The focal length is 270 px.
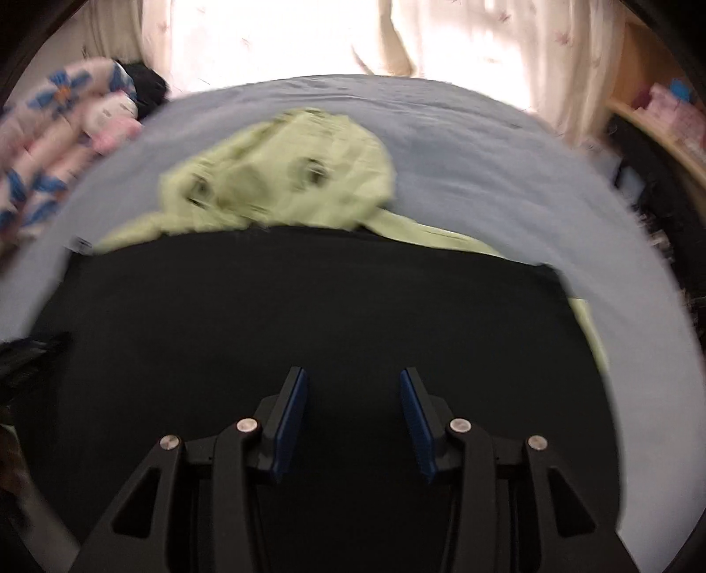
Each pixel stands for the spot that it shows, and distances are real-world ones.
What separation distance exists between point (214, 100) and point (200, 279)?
2.553ft

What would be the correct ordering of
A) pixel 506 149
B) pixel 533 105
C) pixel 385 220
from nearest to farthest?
pixel 385 220 → pixel 506 149 → pixel 533 105

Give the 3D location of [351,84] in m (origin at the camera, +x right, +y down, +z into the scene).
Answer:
(-0.009, -0.590, 0.553)

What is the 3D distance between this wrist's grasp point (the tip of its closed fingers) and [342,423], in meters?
0.024

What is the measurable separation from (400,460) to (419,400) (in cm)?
4.2

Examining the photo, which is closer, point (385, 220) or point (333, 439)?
point (333, 439)

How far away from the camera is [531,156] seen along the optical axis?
13.77 inches

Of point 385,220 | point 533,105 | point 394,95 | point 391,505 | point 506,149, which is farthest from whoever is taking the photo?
point 533,105

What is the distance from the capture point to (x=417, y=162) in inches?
11.49

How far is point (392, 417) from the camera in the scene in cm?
11.8

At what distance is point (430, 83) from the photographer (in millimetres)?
629

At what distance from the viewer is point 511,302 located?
6.31 inches

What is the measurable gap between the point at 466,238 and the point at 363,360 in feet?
0.467

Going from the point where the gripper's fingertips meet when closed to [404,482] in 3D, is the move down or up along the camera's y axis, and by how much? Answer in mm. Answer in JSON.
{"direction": "down", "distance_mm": 44}

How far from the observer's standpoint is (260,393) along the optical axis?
0.124 meters

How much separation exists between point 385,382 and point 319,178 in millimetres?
177

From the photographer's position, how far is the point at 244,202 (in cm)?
22.3

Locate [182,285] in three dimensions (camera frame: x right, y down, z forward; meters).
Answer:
(-0.119, -0.013, 0.160)

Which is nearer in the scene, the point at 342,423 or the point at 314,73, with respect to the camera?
the point at 342,423

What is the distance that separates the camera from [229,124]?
0.383 metres

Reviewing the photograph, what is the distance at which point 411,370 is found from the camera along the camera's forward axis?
0.366ft

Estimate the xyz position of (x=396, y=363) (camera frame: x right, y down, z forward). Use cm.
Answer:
(2.2, 3.0, 13.4)

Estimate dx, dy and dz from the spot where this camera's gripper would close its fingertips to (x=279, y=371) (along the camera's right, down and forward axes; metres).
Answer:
(-0.038, -0.003, 0.001)

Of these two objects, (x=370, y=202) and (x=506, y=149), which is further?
(x=506, y=149)

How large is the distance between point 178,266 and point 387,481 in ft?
0.642

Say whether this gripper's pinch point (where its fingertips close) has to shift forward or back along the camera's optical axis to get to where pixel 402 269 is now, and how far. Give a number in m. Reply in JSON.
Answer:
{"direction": "forward", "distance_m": 0.043}

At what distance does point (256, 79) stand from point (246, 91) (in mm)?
233
